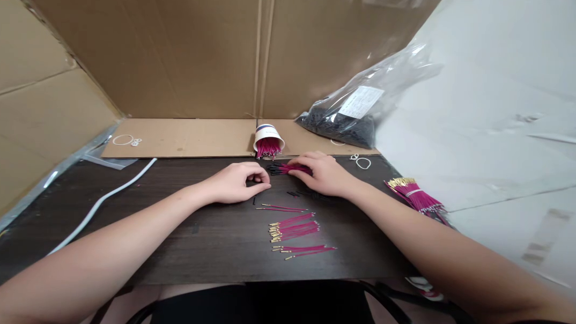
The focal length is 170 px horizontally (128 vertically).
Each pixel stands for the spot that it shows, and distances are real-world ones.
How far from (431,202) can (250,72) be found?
52.7 cm

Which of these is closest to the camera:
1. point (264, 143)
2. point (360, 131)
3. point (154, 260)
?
point (154, 260)

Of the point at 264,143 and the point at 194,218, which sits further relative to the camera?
the point at 264,143

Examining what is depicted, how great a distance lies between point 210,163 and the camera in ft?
1.269

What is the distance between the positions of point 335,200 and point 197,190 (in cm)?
27.0

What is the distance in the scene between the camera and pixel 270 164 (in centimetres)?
40.9

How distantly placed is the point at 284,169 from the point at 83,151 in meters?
0.493

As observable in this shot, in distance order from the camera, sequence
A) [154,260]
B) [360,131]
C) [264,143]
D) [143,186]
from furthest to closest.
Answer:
1. [360,131]
2. [264,143]
3. [143,186]
4. [154,260]

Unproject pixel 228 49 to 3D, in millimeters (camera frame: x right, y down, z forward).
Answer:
(-125, -307, 345)

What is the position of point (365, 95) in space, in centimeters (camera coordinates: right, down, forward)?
(16.4, -18.8, 40.6)

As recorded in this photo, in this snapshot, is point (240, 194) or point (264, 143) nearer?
point (240, 194)

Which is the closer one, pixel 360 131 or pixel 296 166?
pixel 296 166

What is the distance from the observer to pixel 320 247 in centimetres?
29.0

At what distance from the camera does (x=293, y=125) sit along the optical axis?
0.539 metres

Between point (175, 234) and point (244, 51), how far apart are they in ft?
1.607

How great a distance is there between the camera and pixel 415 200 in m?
0.393

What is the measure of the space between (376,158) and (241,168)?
0.385 meters

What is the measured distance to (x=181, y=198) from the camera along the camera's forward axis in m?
0.246

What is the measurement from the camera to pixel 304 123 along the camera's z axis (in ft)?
1.697

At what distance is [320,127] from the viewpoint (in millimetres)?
485

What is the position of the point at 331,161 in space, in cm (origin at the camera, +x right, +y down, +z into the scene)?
(8.4, -0.1, 35.8)

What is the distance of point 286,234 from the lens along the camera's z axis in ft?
0.964

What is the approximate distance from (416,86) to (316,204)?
1.262 ft
